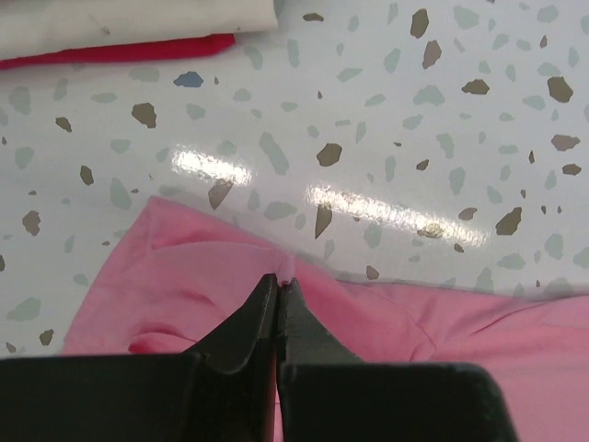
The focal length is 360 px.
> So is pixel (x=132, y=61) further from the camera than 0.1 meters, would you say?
Yes
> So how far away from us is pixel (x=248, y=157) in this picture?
0.250 meters
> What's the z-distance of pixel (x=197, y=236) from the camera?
0.242 meters
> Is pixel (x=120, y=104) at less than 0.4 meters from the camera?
Yes
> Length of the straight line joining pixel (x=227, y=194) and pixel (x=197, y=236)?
0.035 meters
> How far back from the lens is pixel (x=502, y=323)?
0.255 meters
